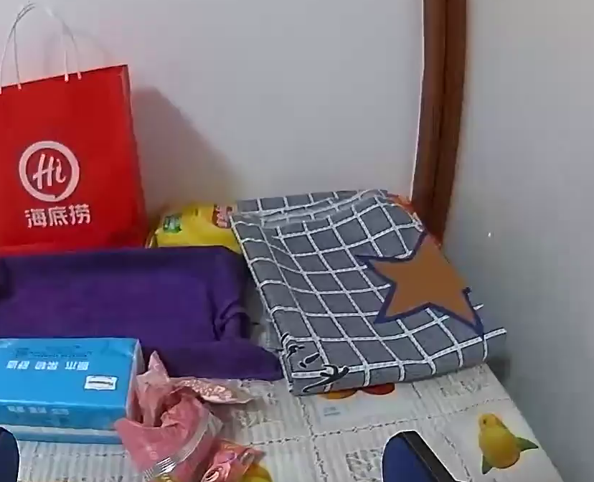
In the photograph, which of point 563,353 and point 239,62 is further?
point 239,62

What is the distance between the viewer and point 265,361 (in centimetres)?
42.1

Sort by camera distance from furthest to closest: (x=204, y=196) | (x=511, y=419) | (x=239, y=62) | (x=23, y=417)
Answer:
(x=204, y=196) → (x=239, y=62) → (x=511, y=419) → (x=23, y=417)

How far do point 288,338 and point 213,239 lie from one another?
0.788ft

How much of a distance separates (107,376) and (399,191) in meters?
0.602

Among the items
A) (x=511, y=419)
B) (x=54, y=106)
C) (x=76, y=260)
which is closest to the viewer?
(x=511, y=419)

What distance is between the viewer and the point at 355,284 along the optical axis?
544 millimetres

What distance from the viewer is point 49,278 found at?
20.97 inches

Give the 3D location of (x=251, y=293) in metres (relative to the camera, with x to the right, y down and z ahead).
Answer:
(-0.057, 0.065, 0.551)

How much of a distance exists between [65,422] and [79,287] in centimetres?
26.2

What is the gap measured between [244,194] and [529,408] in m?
0.542

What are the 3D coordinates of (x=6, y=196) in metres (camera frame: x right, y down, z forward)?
(-0.382, -0.072, 0.501)

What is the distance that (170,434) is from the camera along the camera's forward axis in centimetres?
28.9

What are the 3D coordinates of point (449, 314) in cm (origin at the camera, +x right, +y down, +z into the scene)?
(17.8, 7.8, 48.4)

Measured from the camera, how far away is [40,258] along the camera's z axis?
0.535m

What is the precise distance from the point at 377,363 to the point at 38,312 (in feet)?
1.316

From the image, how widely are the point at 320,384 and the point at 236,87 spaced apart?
0.452 m

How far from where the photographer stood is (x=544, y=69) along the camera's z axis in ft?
1.558

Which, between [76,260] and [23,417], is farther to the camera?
[76,260]

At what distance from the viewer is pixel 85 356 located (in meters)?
0.336

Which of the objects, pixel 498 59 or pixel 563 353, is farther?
pixel 498 59

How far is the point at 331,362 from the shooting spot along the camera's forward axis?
0.399 metres

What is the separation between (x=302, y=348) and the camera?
0.408 meters
